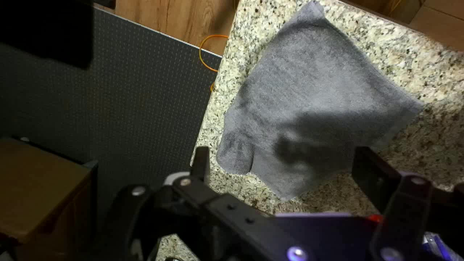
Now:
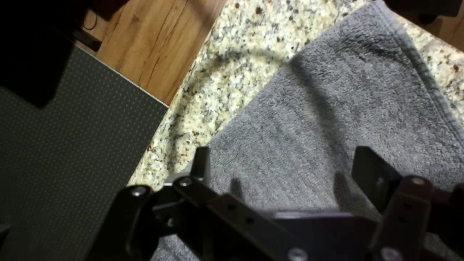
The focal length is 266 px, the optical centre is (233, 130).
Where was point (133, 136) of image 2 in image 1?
[167, 75]
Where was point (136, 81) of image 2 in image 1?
[156, 27]
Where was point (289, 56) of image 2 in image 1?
[276, 31]
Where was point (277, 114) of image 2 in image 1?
[275, 61]
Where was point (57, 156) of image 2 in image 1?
[113, 104]
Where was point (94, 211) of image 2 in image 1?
[155, 138]
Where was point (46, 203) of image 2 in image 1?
[117, 140]
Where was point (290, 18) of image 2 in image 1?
[273, 11]
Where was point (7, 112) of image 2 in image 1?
[61, 78]
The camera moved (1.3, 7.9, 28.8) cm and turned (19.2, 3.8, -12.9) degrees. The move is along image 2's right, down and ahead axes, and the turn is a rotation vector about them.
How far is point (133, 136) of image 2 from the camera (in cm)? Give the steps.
Same point in image 1: (167, 75)
Lens distortion: small
With the camera's turn undone = (167, 75) rotated by (-19.2, -3.8, 12.9) degrees = (154, 149)
Shift in x = 154 - 133 = 21 px
Pixels from centre = 154 - 233 = -79 px
Depth = (focal length * move right - pixels from centre * move ahead) / shift = (266 * 1.3 - (-79) * 28.8) / 21 = (345.8 - (-2275.2)) / 21 = 2621 / 21 = 124.8 cm
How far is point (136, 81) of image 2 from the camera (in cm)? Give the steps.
Same point in image 1: (156, 27)
Lens distortion: small
With the camera's turn undone = (156, 27) rotated by (-19.2, -3.8, 12.9) degrees = (157, 104)
Shift in y = 104 - 81 = 23 px
Pixels from centre = 104 - 130 = -26 px
Depth = (focal length * move down - pixels from centre * move ahead) / shift = (266 * 7.9 - (-26) * 28.8) / 23 = (2101.4 - (-748.8)) / 23 = 2850.2 / 23 = 123.9 cm
